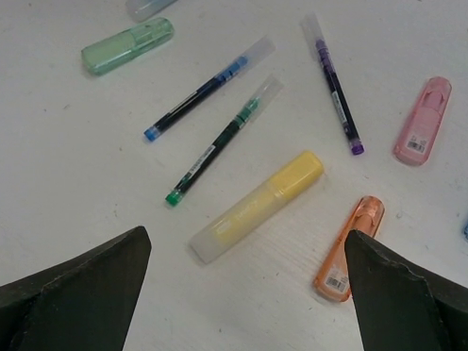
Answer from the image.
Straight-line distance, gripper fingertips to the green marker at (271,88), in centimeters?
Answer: The separation between the fingertips and the green marker at (271,88) measures 21.1 cm.
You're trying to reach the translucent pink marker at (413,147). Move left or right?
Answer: The side of the gripper that the translucent pink marker at (413,147) is on is the right.
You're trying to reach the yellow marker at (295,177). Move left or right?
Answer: Compared with the jaws, the yellow marker at (295,177) is off to the right.
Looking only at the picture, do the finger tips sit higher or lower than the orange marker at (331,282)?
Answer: The finger tips are higher in the picture.
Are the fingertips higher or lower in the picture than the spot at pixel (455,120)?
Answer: The fingertips are lower in the picture.
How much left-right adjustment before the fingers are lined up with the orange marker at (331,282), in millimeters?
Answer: In the left-right direction, the orange marker at (331,282) is displaced from the claw by 56 mm right.
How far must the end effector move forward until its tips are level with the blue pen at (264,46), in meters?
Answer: Ignoring sideways offset, the blue pen at (264,46) is ahead of the fingertips along the approach axis by 0.240 m.
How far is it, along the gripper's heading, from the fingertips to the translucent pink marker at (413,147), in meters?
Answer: Ignoring sideways offset, the translucent pink marker at (413,147) is ahead of the fingertips along the approach axis by 0.137 m.
